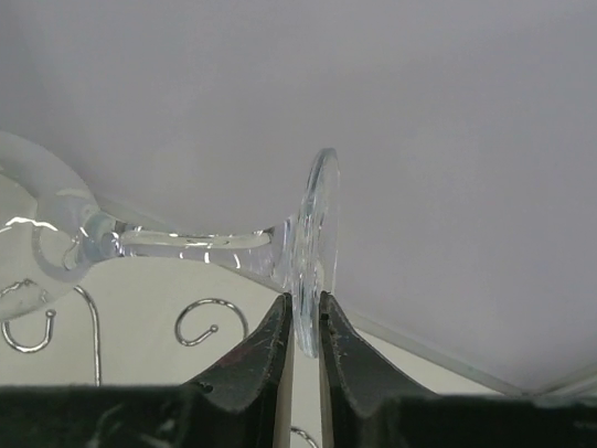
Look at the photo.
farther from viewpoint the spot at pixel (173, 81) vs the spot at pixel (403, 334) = the spot at pixel (403, 334)
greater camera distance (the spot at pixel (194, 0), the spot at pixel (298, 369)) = the spot at pixel (298, 369)
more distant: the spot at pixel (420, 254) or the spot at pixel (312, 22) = the spot at pixel (420, 254)
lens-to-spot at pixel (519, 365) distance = 71.7 cm
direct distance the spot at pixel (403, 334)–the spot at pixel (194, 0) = 59.5 cm
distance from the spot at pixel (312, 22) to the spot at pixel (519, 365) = 64.1 cm
